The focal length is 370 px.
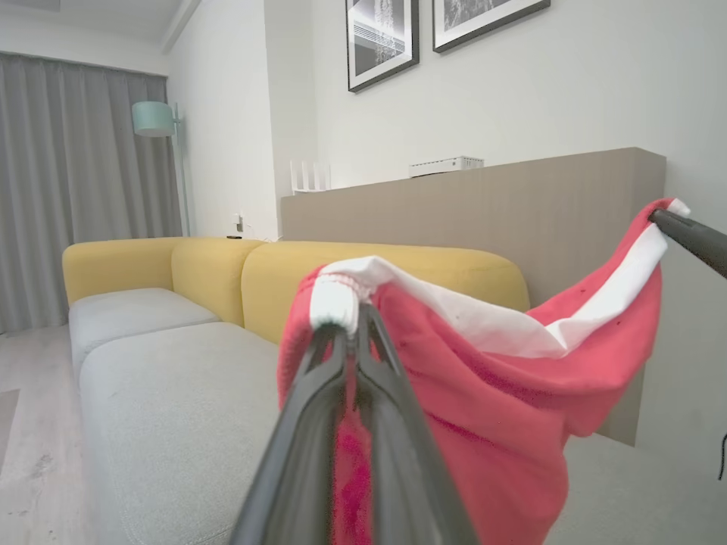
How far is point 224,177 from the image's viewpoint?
8.041 feet

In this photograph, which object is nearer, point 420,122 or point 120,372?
point 120,372

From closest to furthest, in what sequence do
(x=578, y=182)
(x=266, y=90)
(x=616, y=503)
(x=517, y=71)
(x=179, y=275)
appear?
(x=616, y=503)
(x=578, y=182)
(x=517, y=71)
(x=266, y=90)
(x=179, y=275)

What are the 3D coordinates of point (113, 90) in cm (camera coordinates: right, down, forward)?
(-210.6, -154.0, 303.9)

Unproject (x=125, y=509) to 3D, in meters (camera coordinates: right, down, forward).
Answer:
(-0.374, 0.374, 0.538)

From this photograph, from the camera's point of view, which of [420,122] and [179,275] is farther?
[179,275]

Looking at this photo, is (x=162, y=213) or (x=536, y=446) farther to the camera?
(x=162, y=213)

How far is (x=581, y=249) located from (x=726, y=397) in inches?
19.11

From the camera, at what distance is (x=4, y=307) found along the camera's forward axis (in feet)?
8.630

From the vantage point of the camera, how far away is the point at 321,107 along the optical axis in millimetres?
2013

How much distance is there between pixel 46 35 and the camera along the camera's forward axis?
2664 millimetres

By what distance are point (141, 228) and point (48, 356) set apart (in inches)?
56.23

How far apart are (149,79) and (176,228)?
1.320m

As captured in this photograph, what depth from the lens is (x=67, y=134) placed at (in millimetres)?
2845

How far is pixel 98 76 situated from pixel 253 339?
3.055 metres

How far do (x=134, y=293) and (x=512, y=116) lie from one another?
7.482 ft

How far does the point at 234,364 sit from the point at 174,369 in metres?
0.163

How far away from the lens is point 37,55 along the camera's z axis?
103.83 inches

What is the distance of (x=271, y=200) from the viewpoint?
1.952m

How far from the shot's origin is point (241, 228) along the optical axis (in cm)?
232.6

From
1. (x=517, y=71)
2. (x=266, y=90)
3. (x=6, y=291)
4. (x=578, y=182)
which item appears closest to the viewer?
(x=578, y=182)

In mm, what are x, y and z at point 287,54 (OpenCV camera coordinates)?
(-389, -1123, 1915)

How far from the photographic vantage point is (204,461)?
614mm
